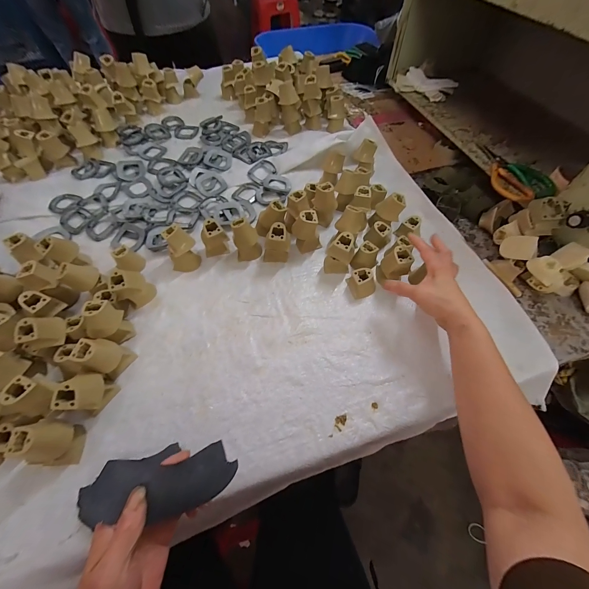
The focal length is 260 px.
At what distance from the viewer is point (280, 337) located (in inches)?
16.00

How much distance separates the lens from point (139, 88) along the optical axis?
29.32 inches

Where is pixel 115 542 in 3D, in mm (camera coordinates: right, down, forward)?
(-133, 185, 193)

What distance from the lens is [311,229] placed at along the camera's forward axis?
18.01 inches

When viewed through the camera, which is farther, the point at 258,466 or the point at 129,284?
the point at 129,284

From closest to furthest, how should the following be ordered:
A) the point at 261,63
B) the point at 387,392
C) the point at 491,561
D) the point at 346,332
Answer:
the point at 491,561, the point at 387,392, the point at 346,332, the point at 261,63

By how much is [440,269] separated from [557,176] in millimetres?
365

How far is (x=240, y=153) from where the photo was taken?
2.113ft

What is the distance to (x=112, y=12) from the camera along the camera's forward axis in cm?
79.4

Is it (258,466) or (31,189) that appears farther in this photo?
(31,189)

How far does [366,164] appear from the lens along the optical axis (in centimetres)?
59.0

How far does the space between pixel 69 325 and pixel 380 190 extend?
59.6 centimetres

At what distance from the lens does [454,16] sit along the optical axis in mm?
696

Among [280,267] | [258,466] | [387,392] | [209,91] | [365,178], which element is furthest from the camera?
[209,91]

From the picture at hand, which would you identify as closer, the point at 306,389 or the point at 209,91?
the point at 306,389

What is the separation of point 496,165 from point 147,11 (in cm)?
108.0

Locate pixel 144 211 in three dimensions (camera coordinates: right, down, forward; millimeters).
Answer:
(-310, -173, 537)

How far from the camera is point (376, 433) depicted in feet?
1.11

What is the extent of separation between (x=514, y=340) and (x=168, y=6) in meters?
1.28

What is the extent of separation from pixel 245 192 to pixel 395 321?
1.359ft

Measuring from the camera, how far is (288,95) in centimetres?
63.6

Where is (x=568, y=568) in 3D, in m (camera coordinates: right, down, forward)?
(0.193, 0.193, 0.182)

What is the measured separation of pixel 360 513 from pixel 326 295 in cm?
90.3
